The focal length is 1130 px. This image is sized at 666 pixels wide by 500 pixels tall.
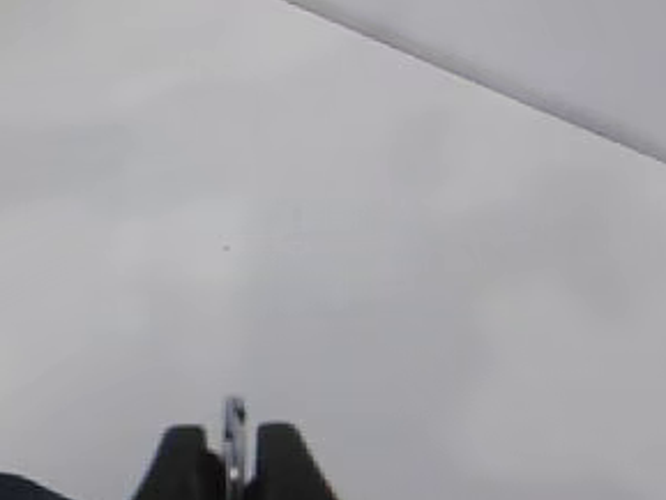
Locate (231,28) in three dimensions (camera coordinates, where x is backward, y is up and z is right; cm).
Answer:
(-60.9, 11.9, -5.5)

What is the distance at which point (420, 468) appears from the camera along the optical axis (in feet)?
1.19

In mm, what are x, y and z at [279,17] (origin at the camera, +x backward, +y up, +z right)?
(-608, 125, -29)

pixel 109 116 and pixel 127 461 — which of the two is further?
pixel 109 116

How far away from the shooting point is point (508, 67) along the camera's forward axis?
505 millimetres

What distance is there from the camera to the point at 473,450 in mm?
366

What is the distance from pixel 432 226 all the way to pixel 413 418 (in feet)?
0.32

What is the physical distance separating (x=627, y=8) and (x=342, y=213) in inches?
5.26

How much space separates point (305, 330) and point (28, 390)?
0.355 feet

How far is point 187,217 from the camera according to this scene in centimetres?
48.8

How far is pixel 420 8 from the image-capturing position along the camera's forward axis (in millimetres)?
529

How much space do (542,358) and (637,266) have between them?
5.5cm

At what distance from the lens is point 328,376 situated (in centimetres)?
40.2

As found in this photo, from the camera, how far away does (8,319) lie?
45.9 cm

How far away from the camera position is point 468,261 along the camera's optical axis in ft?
1.42

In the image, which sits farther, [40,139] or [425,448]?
[40,139]

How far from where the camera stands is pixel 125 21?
642 millimetres

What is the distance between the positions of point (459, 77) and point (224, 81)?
119 millimetres

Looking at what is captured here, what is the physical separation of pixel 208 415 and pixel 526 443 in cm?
11.0

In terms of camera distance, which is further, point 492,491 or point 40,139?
point 40,139

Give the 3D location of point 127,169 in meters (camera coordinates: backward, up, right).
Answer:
(-0.527, 0.038, -0.097)
